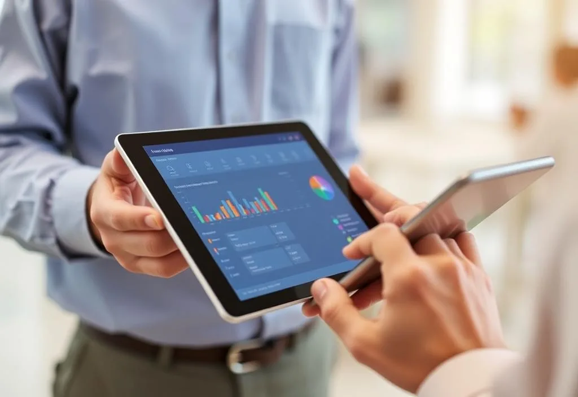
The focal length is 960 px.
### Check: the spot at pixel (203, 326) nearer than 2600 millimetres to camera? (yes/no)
Yes

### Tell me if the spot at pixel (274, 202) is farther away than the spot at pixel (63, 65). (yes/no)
No

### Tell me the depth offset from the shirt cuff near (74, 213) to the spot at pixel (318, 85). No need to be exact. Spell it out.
Two hundred two millimetres

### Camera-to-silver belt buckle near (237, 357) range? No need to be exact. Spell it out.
One thousand one hundred fourteen millimetres

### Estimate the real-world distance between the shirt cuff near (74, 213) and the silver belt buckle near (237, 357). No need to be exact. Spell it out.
Two hundred seventy millimetres

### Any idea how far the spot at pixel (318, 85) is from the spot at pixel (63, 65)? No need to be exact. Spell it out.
Three hundred nine millimetres

